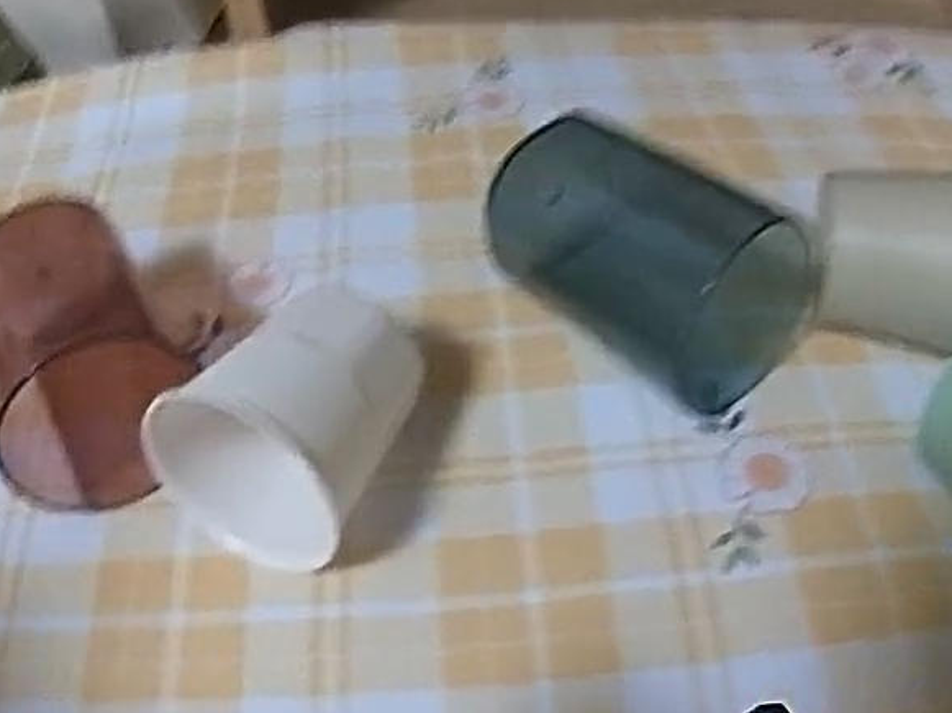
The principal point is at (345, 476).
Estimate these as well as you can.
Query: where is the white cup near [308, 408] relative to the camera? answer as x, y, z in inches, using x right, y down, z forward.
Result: -0.2, -0.6, 10.5
